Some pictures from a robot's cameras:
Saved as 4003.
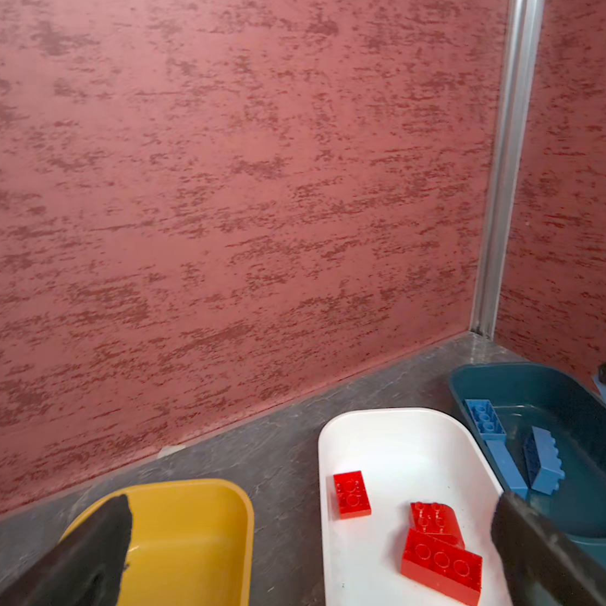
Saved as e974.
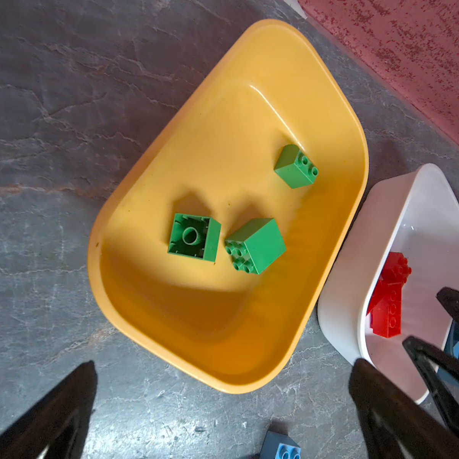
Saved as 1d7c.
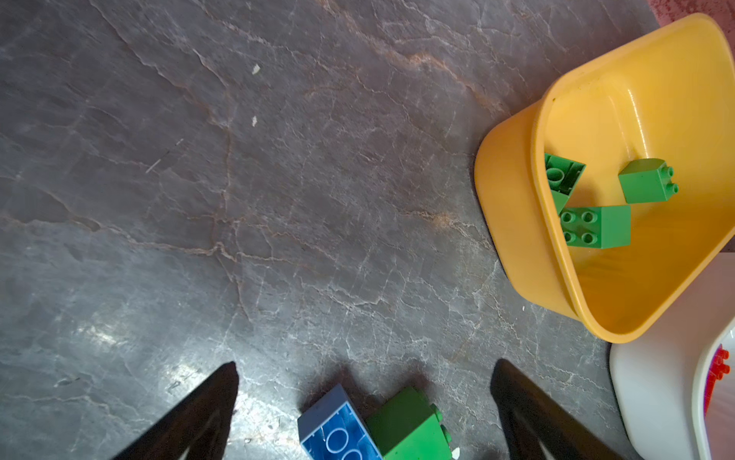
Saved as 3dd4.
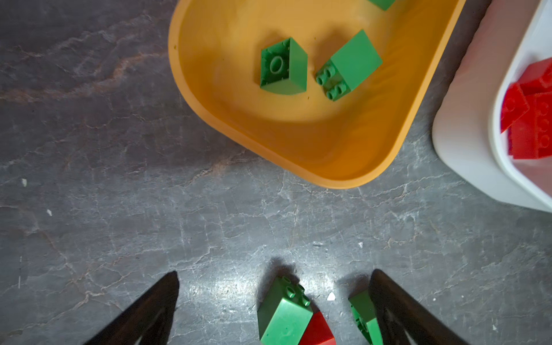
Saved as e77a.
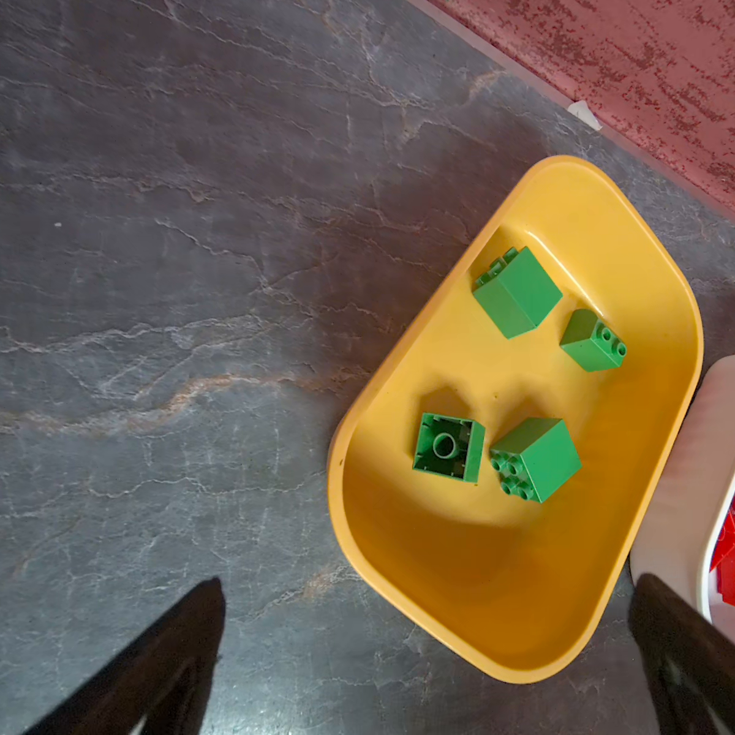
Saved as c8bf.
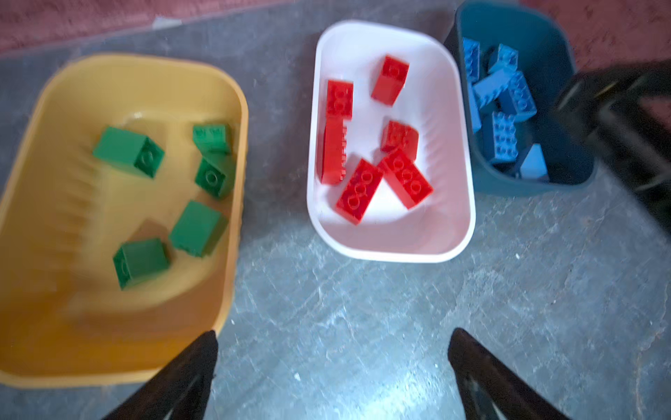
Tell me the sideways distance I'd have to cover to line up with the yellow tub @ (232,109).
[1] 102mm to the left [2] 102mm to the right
1
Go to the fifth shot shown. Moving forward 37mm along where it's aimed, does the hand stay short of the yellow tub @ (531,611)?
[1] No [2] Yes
2
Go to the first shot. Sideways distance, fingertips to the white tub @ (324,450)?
18mm to the right.
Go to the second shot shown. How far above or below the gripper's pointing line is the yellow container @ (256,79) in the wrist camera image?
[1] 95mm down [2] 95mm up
2
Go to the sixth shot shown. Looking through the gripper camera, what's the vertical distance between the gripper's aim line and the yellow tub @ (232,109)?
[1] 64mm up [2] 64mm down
1
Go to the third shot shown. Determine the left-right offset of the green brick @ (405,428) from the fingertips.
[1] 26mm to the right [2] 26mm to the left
1
